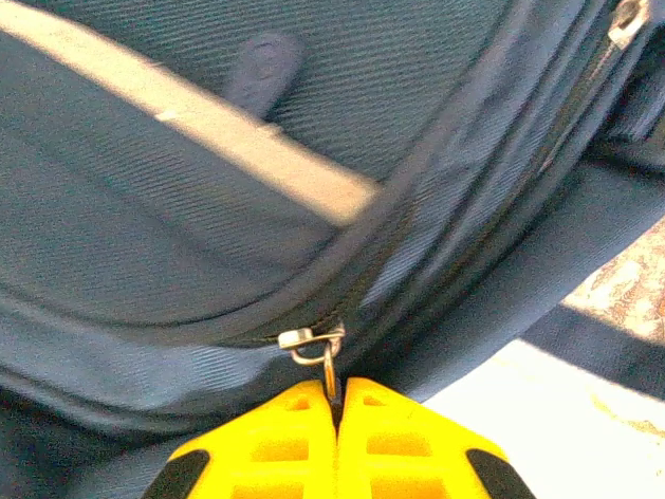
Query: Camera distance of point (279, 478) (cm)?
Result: 5.9
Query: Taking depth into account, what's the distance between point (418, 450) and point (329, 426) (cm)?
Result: 1.6
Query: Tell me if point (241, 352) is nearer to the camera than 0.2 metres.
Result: Yes.
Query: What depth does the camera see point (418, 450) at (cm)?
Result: 7.2
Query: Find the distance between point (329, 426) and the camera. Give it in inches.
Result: 2.8
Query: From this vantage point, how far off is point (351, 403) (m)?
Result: 0.080
